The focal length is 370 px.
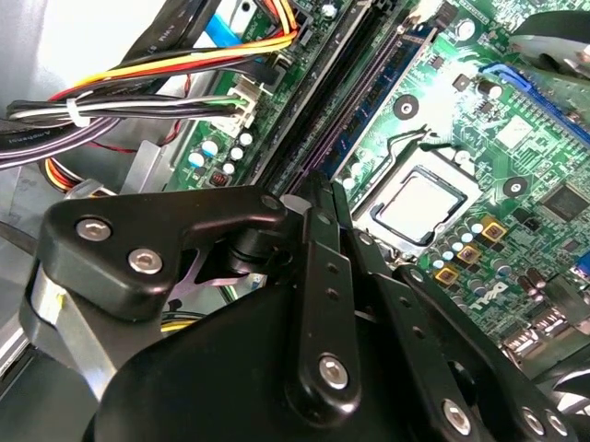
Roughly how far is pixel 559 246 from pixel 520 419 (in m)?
0.167

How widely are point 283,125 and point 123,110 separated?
0.222 ft

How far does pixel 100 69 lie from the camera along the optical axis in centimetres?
18.5

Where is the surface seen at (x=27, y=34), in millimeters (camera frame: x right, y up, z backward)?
(-131, 91, -178)

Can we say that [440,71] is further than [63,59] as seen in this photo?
No

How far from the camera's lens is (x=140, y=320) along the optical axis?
2.89 inches

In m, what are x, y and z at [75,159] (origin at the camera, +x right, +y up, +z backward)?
(-0.124, 0.033, -0.205)

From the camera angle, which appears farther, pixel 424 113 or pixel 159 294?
pixel 424 113

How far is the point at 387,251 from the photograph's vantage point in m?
0.209

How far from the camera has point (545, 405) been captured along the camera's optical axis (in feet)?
0.287

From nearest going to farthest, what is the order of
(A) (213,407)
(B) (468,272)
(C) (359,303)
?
(A) (213,407) → (C) (359,303) → (B) (468,272)

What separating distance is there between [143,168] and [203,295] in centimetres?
9.8

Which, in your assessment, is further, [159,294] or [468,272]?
[468,272]

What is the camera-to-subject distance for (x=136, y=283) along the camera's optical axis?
69mm

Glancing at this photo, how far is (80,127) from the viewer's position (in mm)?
131

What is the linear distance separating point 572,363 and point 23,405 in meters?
0.287

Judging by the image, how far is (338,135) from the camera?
0.177 m

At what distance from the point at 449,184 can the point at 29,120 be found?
0.181 metres

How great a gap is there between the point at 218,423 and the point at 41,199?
6.35 inches

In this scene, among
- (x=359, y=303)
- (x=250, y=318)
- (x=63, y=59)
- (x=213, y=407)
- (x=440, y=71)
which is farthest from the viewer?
(x=63, y=59)

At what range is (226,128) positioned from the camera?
0.156 metres

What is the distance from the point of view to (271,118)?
0.556 ft

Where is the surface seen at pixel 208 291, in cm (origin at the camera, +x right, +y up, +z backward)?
(-5.8, -5.0, -24.8)
